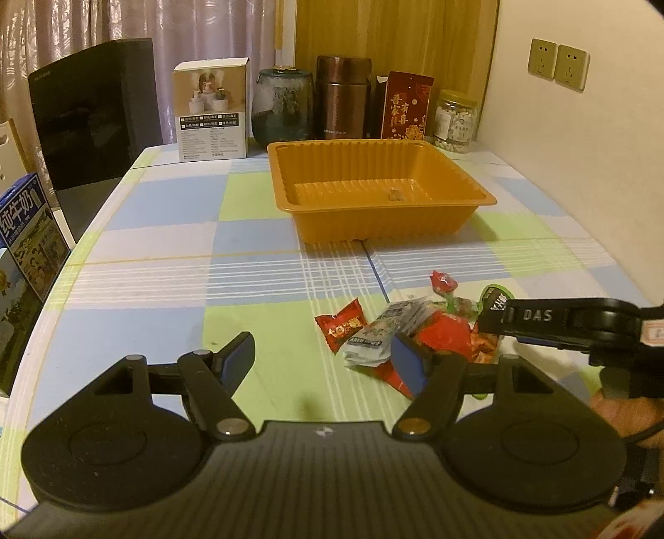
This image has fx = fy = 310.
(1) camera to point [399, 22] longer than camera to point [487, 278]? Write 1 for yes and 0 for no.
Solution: 1
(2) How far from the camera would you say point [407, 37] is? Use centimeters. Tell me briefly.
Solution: It's about 54.6 cm away.
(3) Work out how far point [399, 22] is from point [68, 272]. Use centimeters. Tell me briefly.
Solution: roughly 76.4 cm
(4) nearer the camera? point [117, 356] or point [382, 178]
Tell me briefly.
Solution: Point [117, 356] is closer.
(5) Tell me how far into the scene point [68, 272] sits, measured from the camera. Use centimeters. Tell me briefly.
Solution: I'd estimate 28.9 cm.
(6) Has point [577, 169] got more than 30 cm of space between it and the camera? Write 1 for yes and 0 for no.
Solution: 1
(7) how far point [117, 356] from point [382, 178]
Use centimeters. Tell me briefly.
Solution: That's roughly 45.3 cm.
